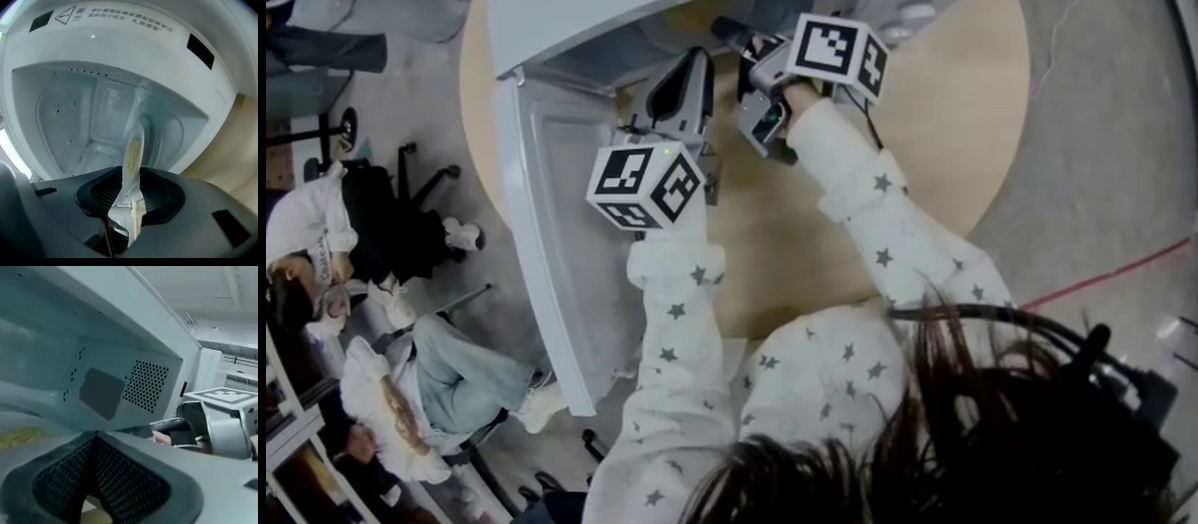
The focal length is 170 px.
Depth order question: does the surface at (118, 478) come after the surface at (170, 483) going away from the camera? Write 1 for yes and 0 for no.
1
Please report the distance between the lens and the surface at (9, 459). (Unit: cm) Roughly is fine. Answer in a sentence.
From where the picture was taken, the surface at (9, 459) is about 7 cm away.
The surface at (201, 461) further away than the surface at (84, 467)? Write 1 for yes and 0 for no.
0
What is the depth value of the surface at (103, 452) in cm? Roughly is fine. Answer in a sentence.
The image puts the surface at (103, 452) at a depth of 10 cm.
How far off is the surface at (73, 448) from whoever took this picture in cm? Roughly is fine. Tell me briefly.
The surface at (73, 448) sits 9 cm from the camera.
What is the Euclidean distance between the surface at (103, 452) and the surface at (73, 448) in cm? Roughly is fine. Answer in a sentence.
The vector from the surface at (103, 452) to the surface at (73, 448) has a length of 2 cm.
